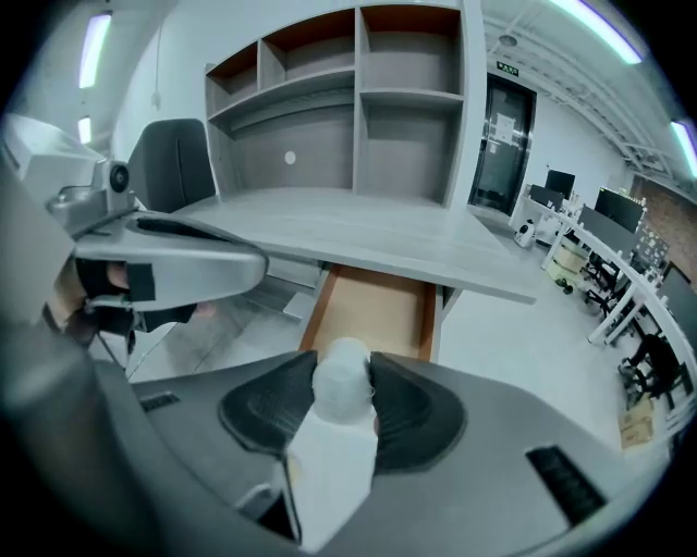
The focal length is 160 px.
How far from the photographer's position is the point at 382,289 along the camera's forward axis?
0.307 m

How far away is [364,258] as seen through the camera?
17.3 centimetres

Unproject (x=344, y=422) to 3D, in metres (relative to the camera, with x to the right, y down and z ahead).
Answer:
(-0.001, 0.092, 0.081)

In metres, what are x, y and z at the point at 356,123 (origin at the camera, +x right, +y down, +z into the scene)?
(0.025, -0.377, 0.324)

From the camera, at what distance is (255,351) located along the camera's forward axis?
75.2cm

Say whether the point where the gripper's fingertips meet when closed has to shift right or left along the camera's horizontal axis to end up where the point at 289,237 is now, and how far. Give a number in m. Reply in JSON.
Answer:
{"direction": "left", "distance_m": 0.072}

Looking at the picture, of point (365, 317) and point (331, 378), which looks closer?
point (331, 378)

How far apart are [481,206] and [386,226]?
11.279ft

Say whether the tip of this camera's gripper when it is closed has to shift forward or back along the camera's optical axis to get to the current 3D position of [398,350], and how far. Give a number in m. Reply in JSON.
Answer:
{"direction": "forward", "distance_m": 0.142}

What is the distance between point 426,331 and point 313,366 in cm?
20.8

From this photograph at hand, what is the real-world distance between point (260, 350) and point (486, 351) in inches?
42.47

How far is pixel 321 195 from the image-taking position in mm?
440

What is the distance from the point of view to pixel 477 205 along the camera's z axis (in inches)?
94.98

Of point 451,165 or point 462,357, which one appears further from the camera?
point 462,357

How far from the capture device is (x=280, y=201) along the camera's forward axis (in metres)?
0.392

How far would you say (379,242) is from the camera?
205 millimetres

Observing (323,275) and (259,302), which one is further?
(259,302)

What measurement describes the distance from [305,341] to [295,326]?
2.271ft

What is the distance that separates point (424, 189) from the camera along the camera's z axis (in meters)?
0.465

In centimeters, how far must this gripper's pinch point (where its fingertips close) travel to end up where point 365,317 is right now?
18.3

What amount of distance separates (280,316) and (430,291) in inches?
34.12

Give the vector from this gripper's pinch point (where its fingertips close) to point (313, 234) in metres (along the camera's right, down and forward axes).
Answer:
(-0.040, -0.108, 0.115)

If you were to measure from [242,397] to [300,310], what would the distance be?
657mm

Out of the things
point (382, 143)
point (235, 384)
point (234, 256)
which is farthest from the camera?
point (382, 143)

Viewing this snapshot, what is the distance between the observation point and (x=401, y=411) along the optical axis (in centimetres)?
6.4

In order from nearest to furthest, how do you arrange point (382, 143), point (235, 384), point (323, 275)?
point (235, 384) → point (323, 275) → point (382, 143)

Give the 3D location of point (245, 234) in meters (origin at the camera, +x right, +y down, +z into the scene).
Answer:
(-0.159, -0.062, 0.230)
